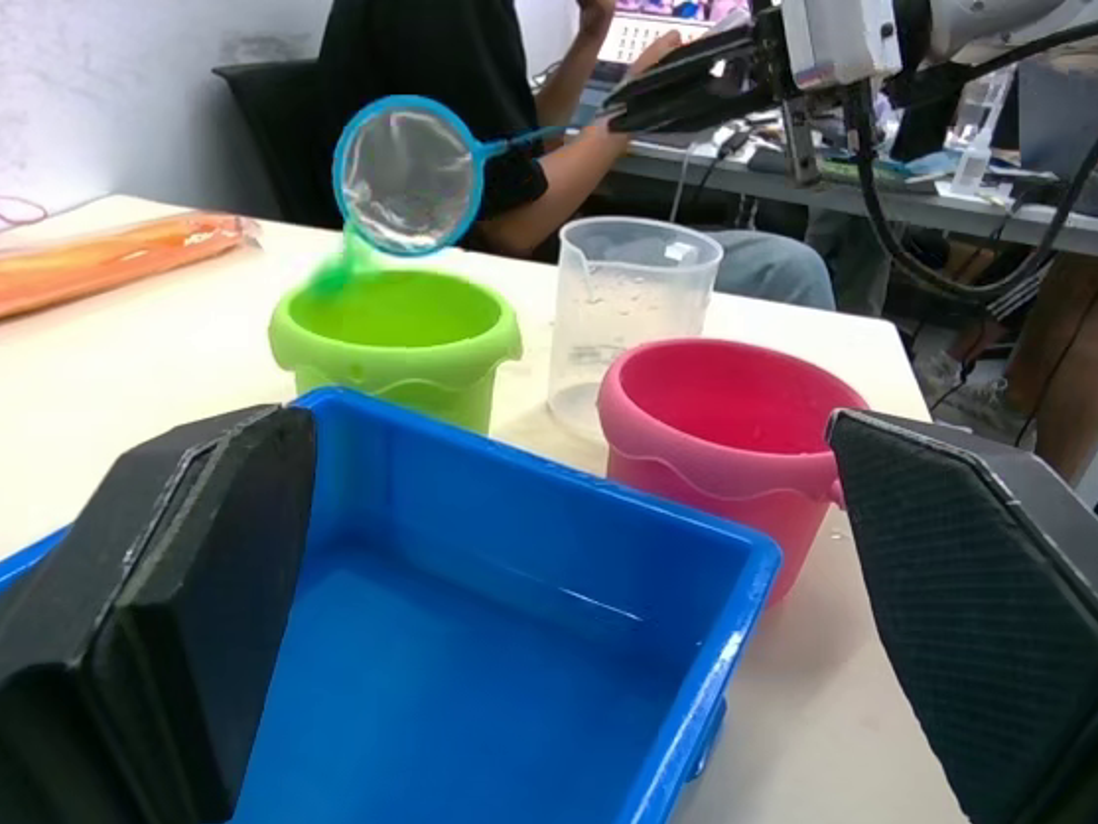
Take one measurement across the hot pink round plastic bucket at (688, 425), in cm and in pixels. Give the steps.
Actual size ≈ 10.4 cm
Edge pixels: (605, 379), (829, 504)
Size in the image = √((829 − 605)² + (504 − 379)²) = 257 px
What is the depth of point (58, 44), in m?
0.73
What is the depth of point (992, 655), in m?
0.07
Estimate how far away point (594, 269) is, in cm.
42.4
